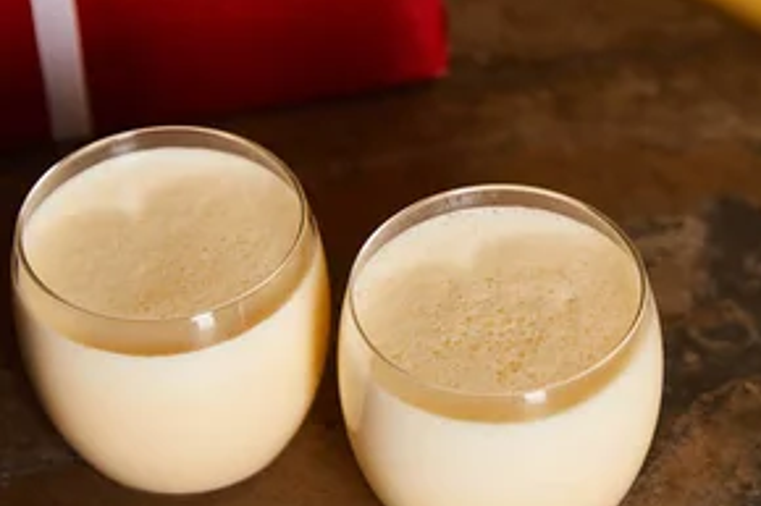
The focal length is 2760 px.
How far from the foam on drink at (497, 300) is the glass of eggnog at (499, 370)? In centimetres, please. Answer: 2.8 centimetres.
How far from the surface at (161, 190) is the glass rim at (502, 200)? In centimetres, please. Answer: 10.1 centimetres.
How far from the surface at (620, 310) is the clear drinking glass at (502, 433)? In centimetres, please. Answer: 5.4 centimetres.
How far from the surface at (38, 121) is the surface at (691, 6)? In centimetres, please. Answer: 23.6 centimetres.
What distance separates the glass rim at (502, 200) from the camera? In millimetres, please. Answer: 794 millimetres.
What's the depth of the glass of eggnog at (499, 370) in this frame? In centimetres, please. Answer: 74.5 centimetres.
